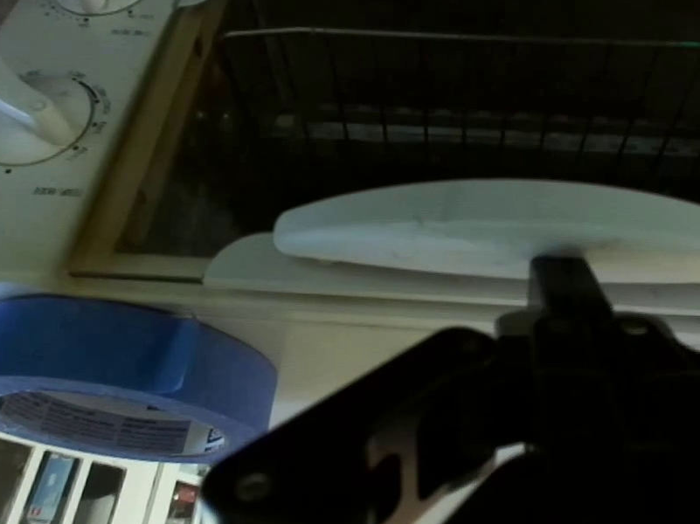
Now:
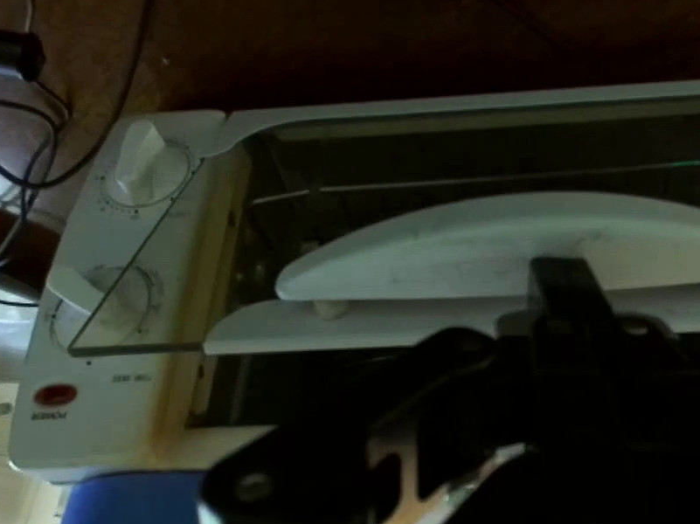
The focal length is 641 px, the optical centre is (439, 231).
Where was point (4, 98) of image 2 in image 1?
out of view
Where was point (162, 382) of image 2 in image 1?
[93, 202]
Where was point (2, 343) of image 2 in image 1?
out of view
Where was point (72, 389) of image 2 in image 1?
out of view
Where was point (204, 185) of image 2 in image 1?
[170, 3]
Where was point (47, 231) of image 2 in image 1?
out of view
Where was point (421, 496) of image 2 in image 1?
on the gripper
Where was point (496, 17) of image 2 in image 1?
out of view
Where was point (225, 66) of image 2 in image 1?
out of view
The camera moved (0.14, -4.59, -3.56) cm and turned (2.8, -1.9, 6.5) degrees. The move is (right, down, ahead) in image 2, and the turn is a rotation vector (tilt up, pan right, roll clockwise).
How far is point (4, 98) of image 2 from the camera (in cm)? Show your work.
Match in image 1: out of view, so can't triangulate
Estimated depth ≈ 35.2 cm
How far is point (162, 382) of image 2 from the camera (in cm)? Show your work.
Match in image 1: (93, 202)
Lens distortion: small
Corrected for the turn = (93, 202) rotated by (-2.8, 1.9, -6.5) degrees = (121, 271)
Shift in y = 271 - 382 = -111 px
Pixels from centre = 271 - 231 = 40 px
Depth = (focal length × move down - pixels from centre × move ahead) / shift = (641 × (-4.59) - 40 × (-3.56)) / (-111) = (-2942.19 - (-142.4)) / (-111) = -2799.79 / (-111) = 25.2 cm
